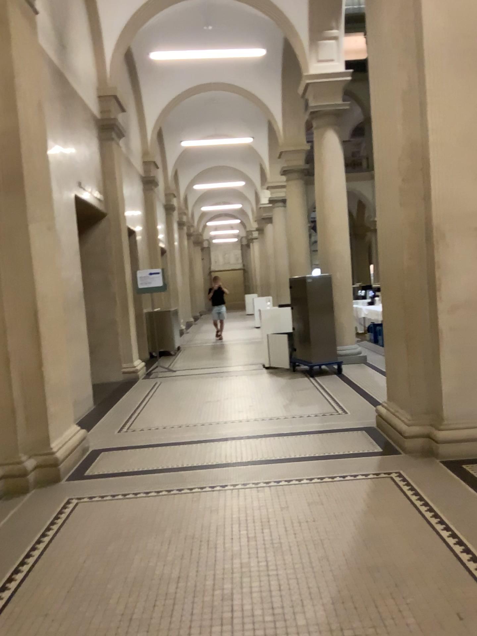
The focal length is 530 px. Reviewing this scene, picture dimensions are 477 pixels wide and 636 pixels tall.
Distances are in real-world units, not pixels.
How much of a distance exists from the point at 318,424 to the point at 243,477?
1.29 m

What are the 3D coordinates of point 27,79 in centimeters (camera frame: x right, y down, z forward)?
(-175, -196, 434)

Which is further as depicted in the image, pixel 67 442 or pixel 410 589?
pixel 67 442

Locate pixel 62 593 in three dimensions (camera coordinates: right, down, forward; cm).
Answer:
(-85, 133, 252)

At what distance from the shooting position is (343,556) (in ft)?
8.73

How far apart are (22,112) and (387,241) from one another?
312 centimetres

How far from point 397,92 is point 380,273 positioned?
4.70ft

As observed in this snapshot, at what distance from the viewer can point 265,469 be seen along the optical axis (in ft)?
13.0

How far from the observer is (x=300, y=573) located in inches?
100

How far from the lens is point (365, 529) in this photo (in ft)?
9.60

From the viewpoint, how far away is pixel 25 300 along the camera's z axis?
412 cm

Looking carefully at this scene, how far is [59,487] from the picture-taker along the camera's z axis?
3945mm

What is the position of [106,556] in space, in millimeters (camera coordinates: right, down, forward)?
(-719, 1302, 2846)

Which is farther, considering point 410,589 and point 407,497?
point 407,497

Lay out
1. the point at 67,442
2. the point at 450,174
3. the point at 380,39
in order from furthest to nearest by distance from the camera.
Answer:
the point at 67,442 > the point at 380,39 > the point at 450,174

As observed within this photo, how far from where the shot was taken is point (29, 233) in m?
4.18

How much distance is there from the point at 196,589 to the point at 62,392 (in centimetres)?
252

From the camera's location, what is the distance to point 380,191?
4.27 m

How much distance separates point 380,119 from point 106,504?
355 centimetres

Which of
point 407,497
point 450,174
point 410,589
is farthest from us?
point 450,174

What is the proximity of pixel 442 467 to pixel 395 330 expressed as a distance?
3.90 feet

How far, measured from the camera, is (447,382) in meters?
3.94
